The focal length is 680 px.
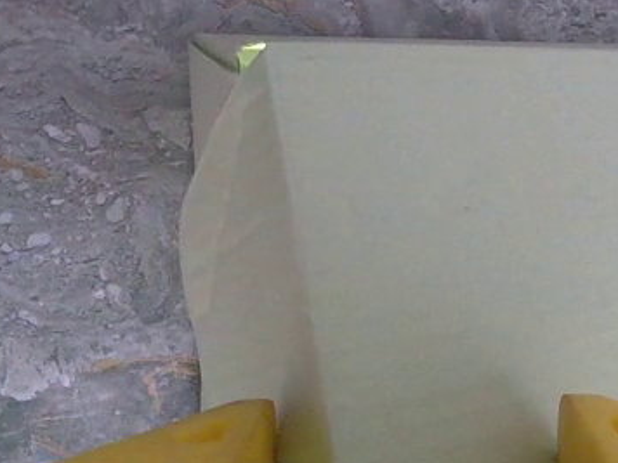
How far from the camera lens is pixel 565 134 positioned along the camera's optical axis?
11.1 centimetres

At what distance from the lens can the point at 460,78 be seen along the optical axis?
0.357ft

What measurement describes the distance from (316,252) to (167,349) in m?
0.080

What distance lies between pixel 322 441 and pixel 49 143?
0.276 feet

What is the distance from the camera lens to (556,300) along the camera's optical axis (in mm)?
105

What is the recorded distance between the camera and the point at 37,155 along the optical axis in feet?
0.461

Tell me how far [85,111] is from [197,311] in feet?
0.157

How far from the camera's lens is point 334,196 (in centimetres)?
9.8

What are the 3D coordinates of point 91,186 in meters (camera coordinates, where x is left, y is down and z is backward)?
(0.044, -0.009, -0.146)

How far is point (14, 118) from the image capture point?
0.137 metres

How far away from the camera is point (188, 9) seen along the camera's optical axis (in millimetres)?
138

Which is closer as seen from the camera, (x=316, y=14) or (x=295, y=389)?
(x=295, y=389)

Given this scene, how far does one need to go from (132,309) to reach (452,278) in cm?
8.3

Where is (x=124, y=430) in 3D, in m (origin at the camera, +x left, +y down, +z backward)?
(0.042, 0.046, -0.169)

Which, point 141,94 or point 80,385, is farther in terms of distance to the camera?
point 80,385

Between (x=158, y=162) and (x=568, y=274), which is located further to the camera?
(x=158, y=162)

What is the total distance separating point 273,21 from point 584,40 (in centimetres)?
8.2

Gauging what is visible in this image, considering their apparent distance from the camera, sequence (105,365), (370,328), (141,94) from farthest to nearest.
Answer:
(105,365), (141,94), (370,328)

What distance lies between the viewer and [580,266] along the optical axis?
108 mm

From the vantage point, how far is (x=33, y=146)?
14.0cm

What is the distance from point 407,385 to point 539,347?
23mm

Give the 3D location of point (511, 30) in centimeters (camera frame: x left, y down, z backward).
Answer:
(-4.9, -4.9, -15.9)

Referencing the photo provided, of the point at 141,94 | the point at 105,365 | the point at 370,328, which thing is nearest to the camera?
the point at 370,328
